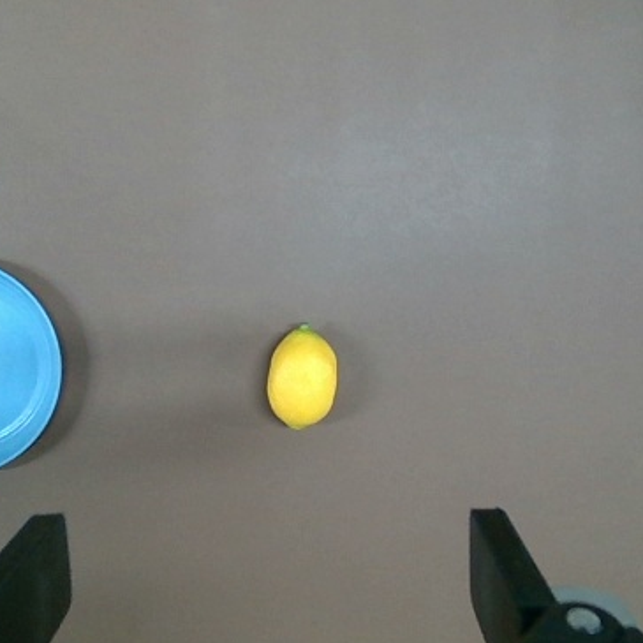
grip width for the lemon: 5.7 centimetres
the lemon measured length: 8.8 centimetres
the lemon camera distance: 57.7 centimetres
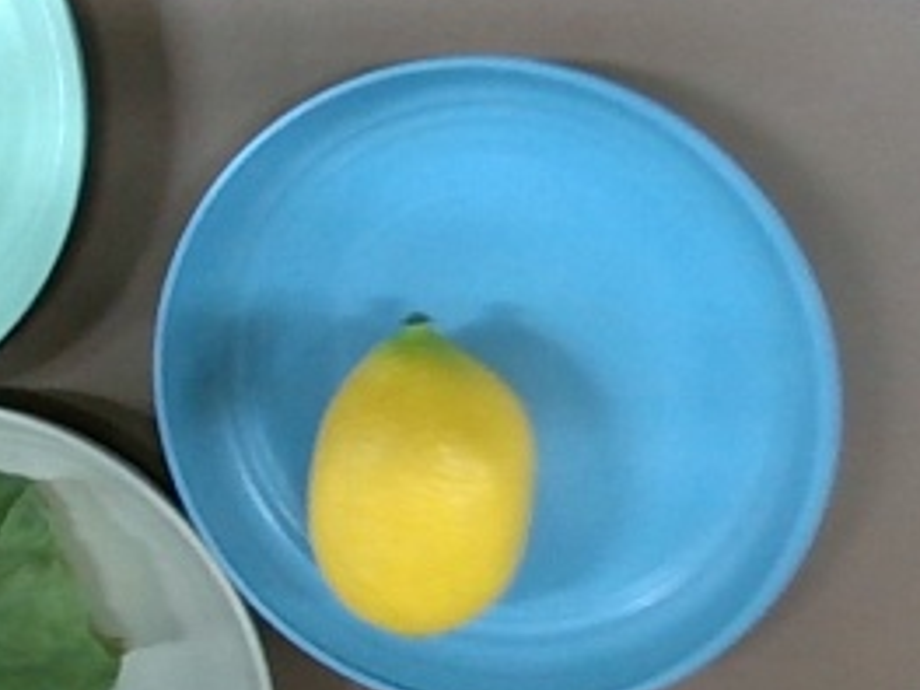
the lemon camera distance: 35.2 centimetres
